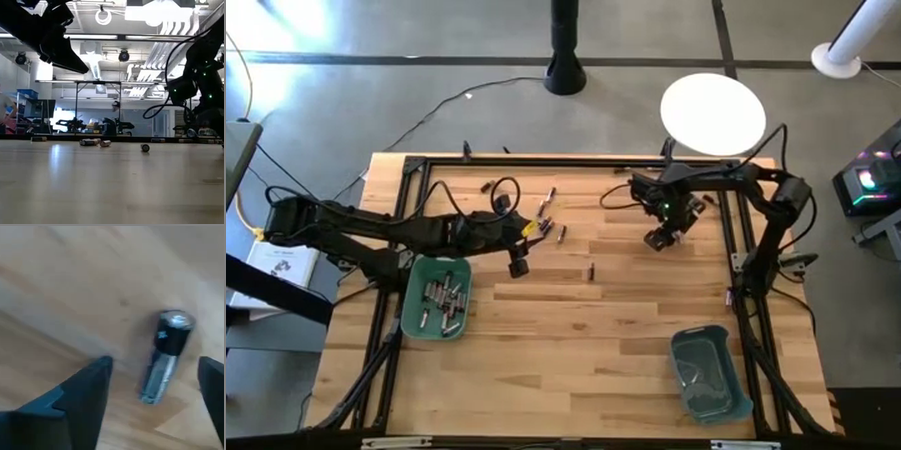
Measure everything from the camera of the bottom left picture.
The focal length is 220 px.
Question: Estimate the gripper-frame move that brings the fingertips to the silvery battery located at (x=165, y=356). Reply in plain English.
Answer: 0.1 in to the right, 0.4 in up and 0.4 in back in the gripper frame.

